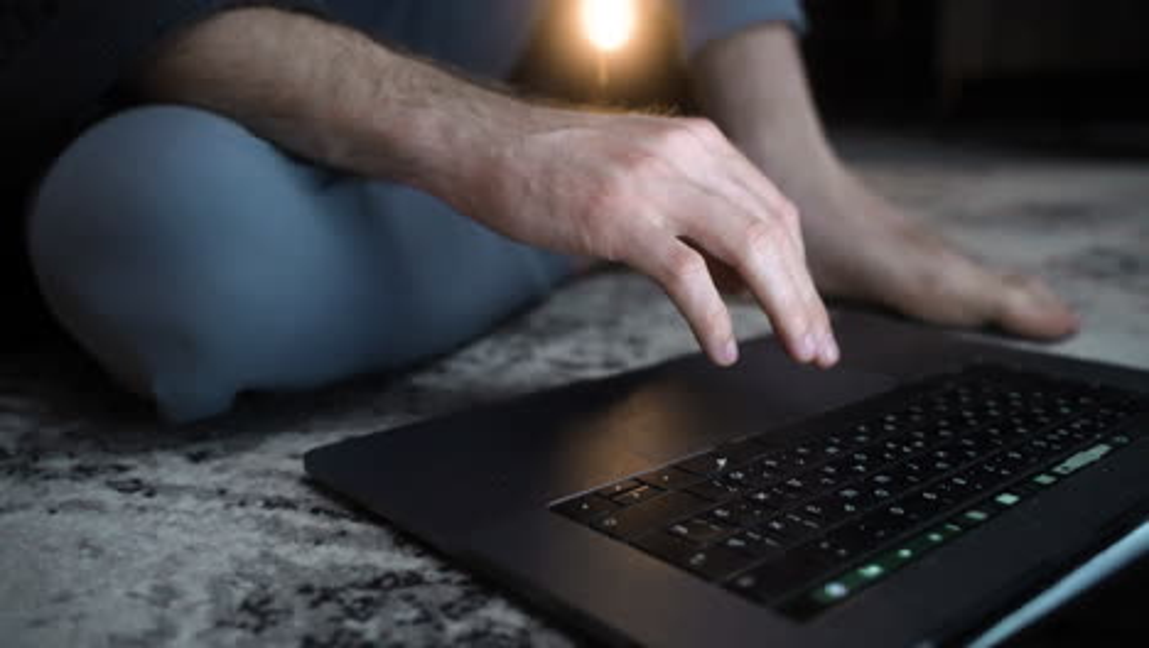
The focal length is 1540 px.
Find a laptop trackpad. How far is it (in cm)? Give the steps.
Pixel: (732, 403)
Endpoints: (605, 423), (894, 379)
Size in the image = √((894 - 605)² + (423 - 379)²) = 292 px
Real size ≈ 12.0 cm
Distance = focal length · real size / size in the image = 1540 · 12.0 / 292 = 63.3 cm
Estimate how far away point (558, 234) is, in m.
0.62
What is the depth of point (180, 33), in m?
0.65
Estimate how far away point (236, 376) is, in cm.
67.2
